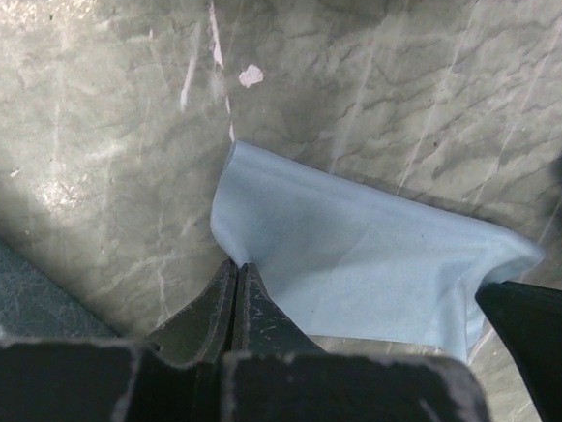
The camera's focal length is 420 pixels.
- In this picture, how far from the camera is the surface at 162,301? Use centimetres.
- About 15.0 cm.
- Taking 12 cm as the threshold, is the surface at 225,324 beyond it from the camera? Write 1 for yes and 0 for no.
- 0
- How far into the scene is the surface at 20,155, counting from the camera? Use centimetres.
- About 11.8 cm.
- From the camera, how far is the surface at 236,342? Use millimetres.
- About 81 mm.
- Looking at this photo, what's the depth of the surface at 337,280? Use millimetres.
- About 164 mm.
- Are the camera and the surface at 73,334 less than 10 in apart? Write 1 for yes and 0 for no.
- 1
